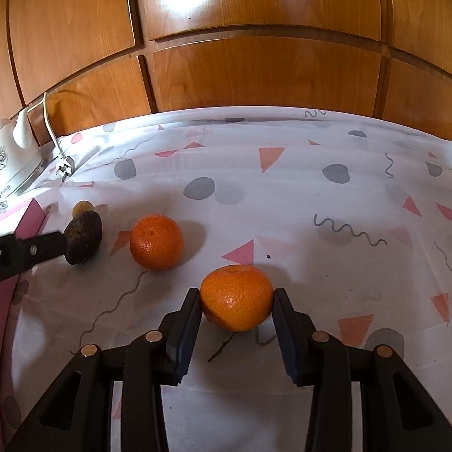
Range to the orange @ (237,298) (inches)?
Along the camera's viewing axis, the orange @ (237,298) is 4.1 in out.
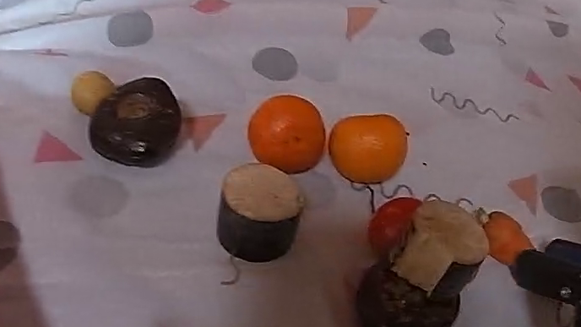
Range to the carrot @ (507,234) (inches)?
Along the camera's viewing axis, the carrot @ (507,234) is 9.4 in out.
